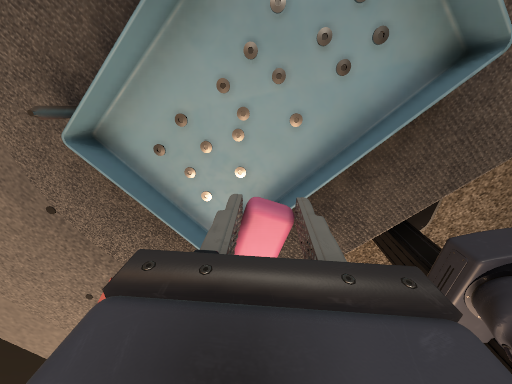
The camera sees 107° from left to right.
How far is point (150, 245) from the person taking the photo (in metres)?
0.513

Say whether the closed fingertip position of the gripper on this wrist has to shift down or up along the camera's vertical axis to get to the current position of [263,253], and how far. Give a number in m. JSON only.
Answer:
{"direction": "down", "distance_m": 0.039}

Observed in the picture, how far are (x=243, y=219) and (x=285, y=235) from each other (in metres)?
0.035

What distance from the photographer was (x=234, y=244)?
122 mm

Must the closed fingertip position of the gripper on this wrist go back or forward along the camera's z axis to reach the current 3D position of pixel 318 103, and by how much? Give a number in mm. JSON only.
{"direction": "forward", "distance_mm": 185}

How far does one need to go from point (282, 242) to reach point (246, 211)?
39mm

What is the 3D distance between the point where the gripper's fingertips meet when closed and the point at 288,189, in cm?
26.5

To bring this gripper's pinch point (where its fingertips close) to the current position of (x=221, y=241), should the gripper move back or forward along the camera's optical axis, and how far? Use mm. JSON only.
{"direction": "back", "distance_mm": 62}

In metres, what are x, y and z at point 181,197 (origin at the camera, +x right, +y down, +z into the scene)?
(-0.172, 0.013, 0.440)

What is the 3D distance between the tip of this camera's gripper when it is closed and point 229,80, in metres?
0.280

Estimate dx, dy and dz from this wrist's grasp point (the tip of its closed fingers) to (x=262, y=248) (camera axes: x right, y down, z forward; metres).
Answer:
(-0.006, 0.034, -0.009)

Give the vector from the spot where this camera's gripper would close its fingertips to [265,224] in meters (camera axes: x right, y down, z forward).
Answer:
(-0.004, 0.013, -0.018)

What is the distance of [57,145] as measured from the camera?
1.345 ft

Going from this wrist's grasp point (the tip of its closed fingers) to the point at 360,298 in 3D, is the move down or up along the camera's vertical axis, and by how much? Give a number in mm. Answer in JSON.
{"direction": "down", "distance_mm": 22}

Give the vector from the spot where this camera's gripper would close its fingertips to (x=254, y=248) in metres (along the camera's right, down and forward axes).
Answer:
(-0.012, 0.034, -0.008)

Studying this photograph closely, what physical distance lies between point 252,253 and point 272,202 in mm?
46

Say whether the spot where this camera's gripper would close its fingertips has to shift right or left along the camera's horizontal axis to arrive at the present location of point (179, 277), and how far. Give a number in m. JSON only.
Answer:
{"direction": "left", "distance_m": 0.037}

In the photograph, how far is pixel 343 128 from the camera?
1.192ft

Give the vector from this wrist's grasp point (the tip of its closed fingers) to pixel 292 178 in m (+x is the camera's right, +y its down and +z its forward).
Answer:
(0.068, -0.041, 0.246)

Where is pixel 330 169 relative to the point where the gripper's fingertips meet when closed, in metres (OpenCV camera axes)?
(0.130, -0.055, 0.198)
